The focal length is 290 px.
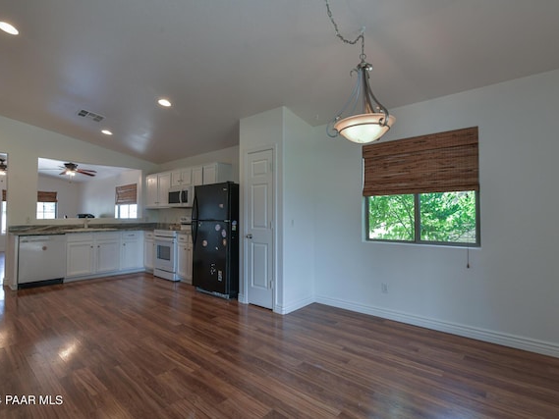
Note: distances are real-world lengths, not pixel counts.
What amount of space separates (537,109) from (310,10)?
2259 mm

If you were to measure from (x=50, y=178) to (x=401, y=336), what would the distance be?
11.9 meters

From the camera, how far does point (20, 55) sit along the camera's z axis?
315 centimetres

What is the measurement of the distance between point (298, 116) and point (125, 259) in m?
4.65

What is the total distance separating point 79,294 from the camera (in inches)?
175

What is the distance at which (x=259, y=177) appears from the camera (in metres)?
3.93

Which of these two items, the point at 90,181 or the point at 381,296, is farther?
the point at 90,181

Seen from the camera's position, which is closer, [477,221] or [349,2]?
[349,2]

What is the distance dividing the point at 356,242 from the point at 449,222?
1.08m

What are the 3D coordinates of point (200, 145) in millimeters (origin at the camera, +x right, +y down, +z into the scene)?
(-1445, -1175, 5334)

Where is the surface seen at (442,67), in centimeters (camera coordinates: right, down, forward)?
(150, -131, 266)

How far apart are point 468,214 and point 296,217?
76.6 inches

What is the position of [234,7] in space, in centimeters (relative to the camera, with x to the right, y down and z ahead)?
(-35, -155, 222)

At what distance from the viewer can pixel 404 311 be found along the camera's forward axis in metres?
3.37

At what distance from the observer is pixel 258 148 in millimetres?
3904

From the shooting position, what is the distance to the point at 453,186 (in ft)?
10.00

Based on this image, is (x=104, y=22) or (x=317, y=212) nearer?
(x=104, y=22)

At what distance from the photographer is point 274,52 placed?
2674 mm

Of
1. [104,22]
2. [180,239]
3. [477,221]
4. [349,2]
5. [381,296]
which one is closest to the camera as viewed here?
[349,2]

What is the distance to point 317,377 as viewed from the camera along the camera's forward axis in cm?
222

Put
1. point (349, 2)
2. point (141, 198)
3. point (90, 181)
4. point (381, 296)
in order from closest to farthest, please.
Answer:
point (349, 2)
point (381, 296)
point (141, 198)
point (90, 181)

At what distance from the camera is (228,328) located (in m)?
3.18

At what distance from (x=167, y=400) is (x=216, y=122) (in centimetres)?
347
